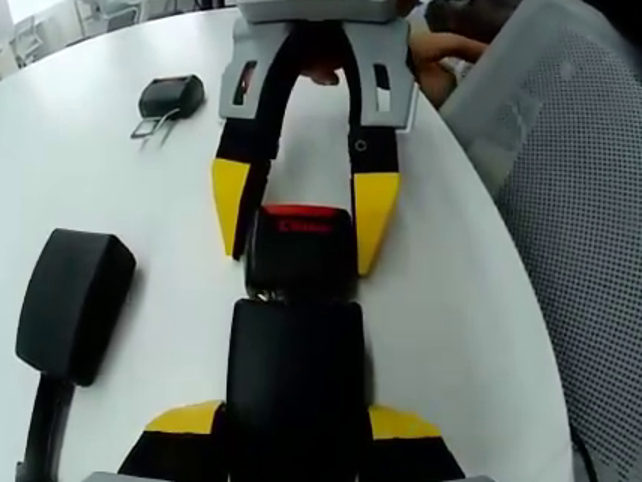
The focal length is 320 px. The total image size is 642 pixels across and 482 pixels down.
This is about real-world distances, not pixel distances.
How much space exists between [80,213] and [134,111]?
0.130m

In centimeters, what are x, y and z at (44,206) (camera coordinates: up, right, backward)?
(2.9, -20.7, -17.2)

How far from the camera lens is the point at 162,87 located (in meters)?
0.224

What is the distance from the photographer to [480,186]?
21.2cm

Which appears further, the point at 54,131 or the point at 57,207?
the point at 54,131

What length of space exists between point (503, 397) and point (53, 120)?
0.465 m

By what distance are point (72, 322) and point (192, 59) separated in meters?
0.343

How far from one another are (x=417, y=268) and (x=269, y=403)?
0.107 metres

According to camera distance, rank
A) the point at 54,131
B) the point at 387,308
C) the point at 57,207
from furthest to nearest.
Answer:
the point at 54,131, the point at 57,207, the point at 387,308

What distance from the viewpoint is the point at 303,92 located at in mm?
269

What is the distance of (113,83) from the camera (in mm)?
292

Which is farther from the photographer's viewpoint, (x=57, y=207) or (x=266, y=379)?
(x=57, y=207)

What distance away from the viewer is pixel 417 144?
23.2cm

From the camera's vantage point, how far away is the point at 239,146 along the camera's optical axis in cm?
14.9

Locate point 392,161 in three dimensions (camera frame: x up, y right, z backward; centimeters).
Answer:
(3.6, 3.3, -13.9)

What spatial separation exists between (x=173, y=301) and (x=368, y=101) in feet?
0.442

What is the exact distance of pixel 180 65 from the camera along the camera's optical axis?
1.020 feet

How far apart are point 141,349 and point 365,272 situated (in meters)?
0.113

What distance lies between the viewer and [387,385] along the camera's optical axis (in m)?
0.128

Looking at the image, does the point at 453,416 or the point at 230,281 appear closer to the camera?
the point at 453,416

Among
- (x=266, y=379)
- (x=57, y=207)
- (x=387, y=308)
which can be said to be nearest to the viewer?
(x=266, y=379)

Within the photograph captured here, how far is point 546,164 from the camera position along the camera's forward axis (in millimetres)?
191

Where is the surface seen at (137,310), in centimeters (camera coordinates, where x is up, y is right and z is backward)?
(-3.4, -9.1, -13.7)
